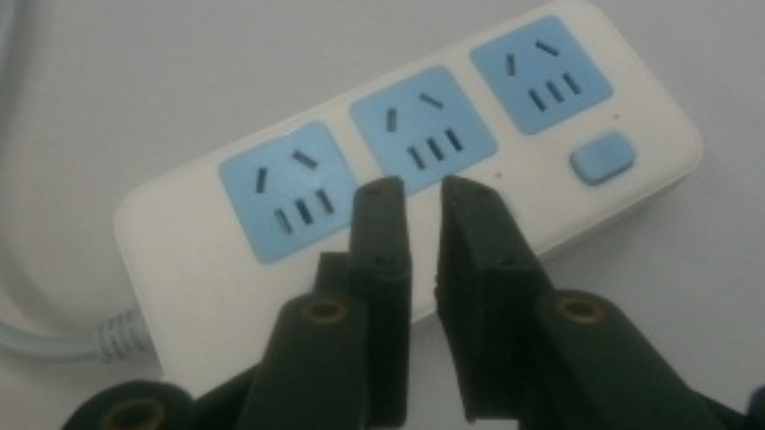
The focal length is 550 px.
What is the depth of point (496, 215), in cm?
8.9
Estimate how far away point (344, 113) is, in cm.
16.6
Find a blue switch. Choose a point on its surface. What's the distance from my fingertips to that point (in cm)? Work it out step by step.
Where the fingertips would meet: pixel (416, 217), depth ≈ 11.2 cm
Blue switch: pixel (603, 156), depth ≈ 15.8 cm
Forward = object depth - fingertip depth = 15.8 - 11.2 = 4.6 cm
Right of the fingertips ≈ 5.7 cm
Down from the fingertips ≈ -1.5 cm
Distance = √(forward² + right² + down²) = √(4.6² + 5.7² + (-1.5)²) = 7.5 cm
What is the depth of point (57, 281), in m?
0.178
